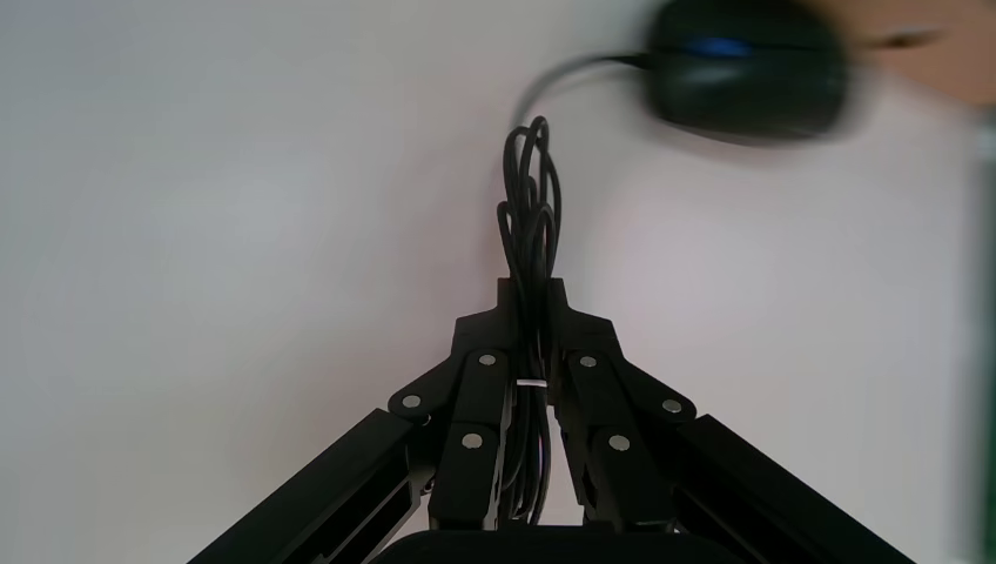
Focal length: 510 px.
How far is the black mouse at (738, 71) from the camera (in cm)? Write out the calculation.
Actual size ≈ 8.6 cm
Edge pixels: (646, 71), (846, 71)
Size in the image = 846 − 646 = 200 px
Distance from the camera = focal length × actual size / size in the image = 510 × 8.6 / 200 = 21.9 cm
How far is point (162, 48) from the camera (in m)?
0.172
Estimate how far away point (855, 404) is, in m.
0.241
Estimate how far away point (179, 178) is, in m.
0.172
